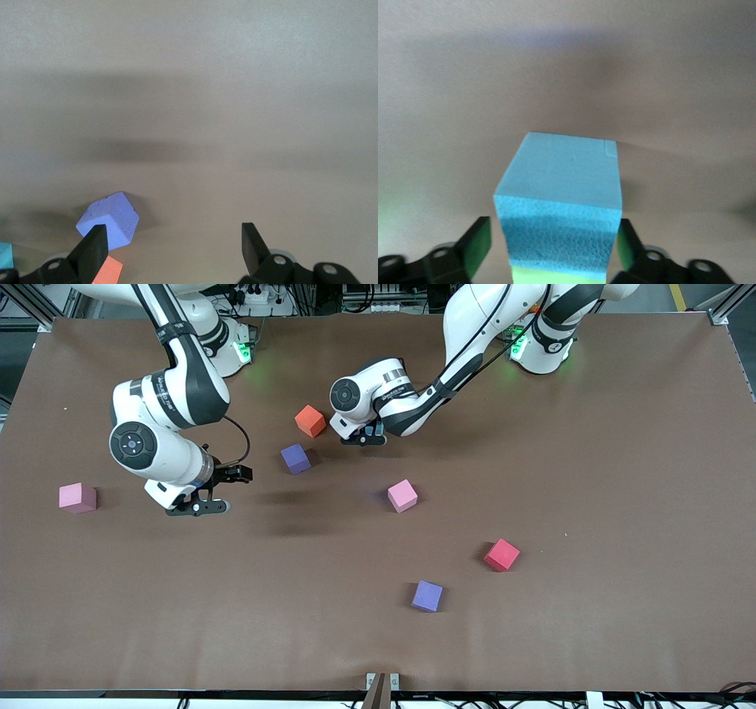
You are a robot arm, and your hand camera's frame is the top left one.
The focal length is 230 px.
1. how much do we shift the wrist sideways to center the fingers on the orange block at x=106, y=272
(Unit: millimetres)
left by 132
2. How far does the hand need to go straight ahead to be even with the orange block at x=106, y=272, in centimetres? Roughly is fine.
21
